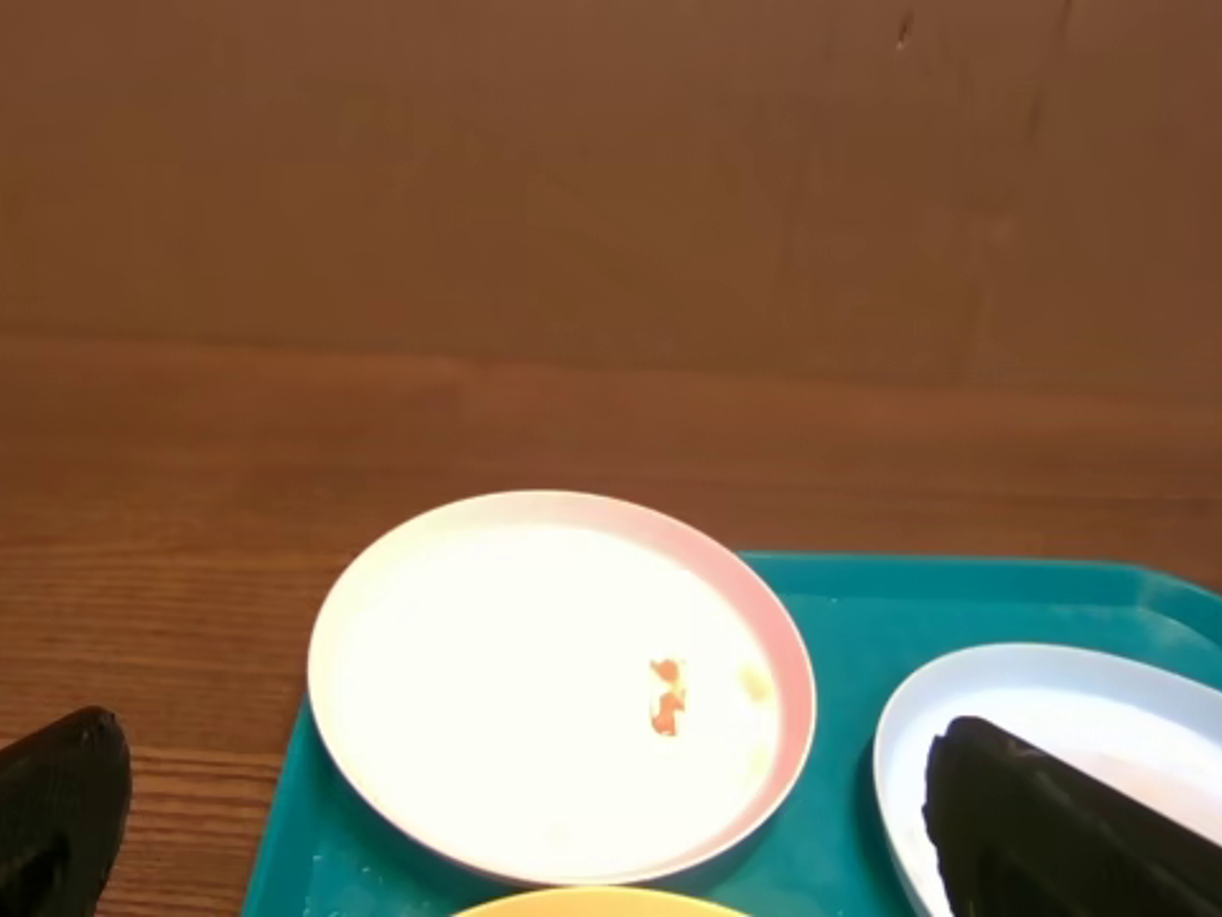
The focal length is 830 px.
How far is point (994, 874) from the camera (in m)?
0.083
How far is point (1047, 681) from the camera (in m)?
0.330
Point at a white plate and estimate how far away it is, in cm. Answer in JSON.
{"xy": [561, 676], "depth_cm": 32.7}
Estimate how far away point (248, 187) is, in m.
0.565
